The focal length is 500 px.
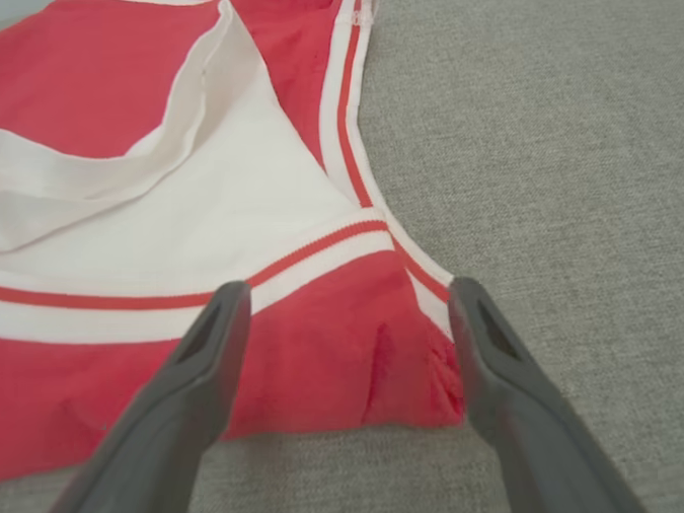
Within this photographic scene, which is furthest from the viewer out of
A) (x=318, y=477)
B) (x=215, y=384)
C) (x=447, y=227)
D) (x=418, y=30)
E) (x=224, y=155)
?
(x=418, y=30)

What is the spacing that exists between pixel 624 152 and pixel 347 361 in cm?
11.6

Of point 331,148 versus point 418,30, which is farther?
point 418,30

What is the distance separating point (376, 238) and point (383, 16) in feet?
0.50

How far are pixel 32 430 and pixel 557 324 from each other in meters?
0.14

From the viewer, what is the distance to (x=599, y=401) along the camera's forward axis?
0.371 ft

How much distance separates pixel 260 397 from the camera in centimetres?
12.0

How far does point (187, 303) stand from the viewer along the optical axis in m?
0.14

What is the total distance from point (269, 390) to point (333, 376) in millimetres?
17

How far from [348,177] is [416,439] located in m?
0.09

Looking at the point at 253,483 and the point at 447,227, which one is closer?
the point at 253,483

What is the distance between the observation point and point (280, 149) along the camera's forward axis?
0.17m

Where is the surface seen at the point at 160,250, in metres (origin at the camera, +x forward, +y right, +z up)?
(0.156, -0.056, 0.002)

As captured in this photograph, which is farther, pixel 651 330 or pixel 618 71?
pixel 618 71

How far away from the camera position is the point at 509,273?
0.14 metres

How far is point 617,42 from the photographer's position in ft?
0.65

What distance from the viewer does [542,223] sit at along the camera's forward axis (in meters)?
0.14

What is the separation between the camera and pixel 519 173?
0.16m

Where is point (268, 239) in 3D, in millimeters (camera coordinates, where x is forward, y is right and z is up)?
(147, -21, 5)

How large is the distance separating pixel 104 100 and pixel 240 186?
95 millimetres

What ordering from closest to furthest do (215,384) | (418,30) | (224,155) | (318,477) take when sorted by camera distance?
(215,384), (318,477), (224,155), (418,30)

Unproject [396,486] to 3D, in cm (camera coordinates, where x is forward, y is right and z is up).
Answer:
(11.0, 1.2, -5.2)

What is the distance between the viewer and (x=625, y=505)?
5.9 cm
